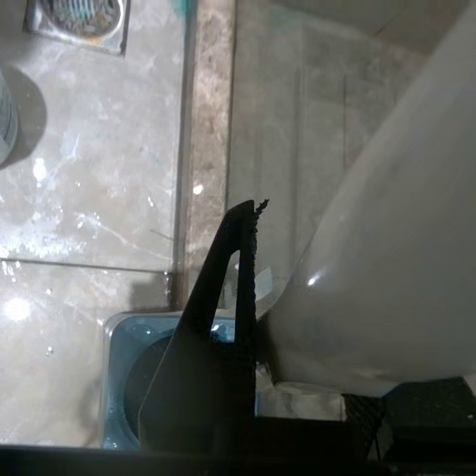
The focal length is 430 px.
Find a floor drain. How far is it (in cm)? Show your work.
Position in the image: (75, 19)
Edge pixels: (24, 27), (126, 27)
Size in pixels = 126 − 24 = 102 px
True size ≈ 11.3 cm
Depth = focal length × true size ÷ size in pixels = 430 × 11.3 ÷ 102 = 47.6 cm
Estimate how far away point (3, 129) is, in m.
0.396
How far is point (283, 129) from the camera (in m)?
0.538
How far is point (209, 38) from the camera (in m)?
0.494
